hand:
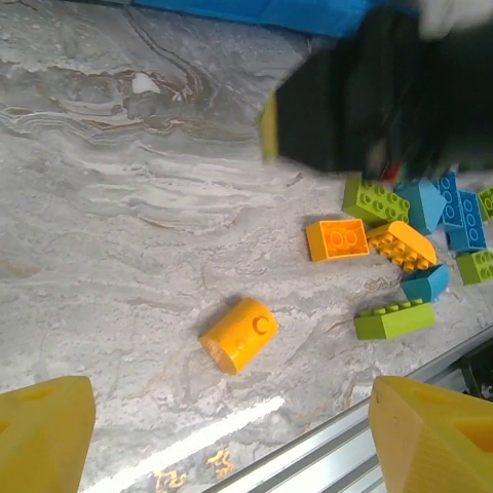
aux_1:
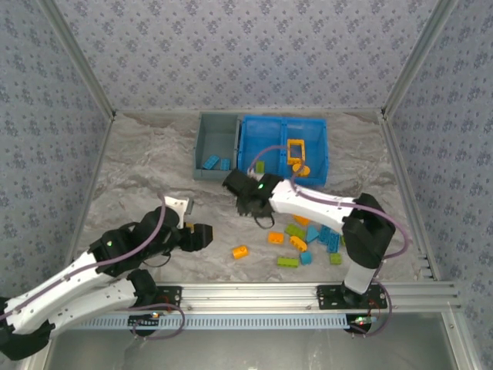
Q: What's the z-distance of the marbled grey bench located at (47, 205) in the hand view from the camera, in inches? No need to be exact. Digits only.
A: 10
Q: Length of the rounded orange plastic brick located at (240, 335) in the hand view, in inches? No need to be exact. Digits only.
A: 2
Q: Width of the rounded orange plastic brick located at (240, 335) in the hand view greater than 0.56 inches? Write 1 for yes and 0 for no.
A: 1
